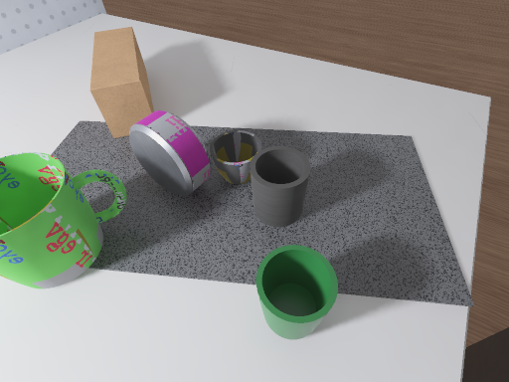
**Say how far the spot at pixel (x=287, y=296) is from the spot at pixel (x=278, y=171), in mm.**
Around 120 mm.

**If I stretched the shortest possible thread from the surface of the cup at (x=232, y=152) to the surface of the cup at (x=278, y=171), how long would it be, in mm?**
Around 12 mm.

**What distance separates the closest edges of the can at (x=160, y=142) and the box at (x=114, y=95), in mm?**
Around 68 mm.

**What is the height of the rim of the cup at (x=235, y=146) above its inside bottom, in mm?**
Around 37 mm.

